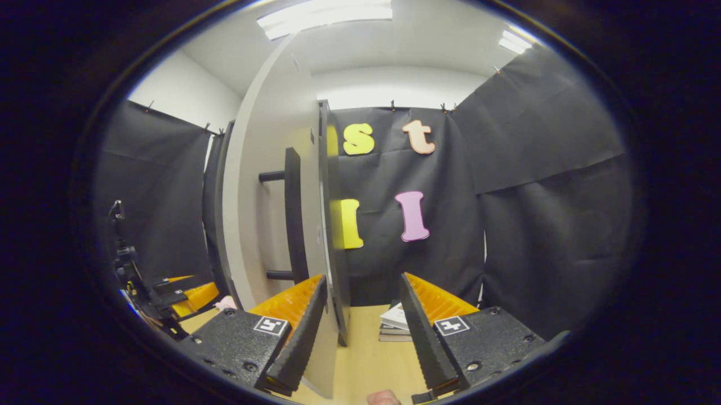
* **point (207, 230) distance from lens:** 33 inches.
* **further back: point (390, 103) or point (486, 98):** Point (390, 103).
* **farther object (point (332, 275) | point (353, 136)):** Point (353, 136).
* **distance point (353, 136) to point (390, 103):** 19 inches.
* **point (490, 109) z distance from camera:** 30 inches.
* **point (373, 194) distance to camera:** 44 inches.
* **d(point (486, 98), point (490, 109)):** 4 inches.
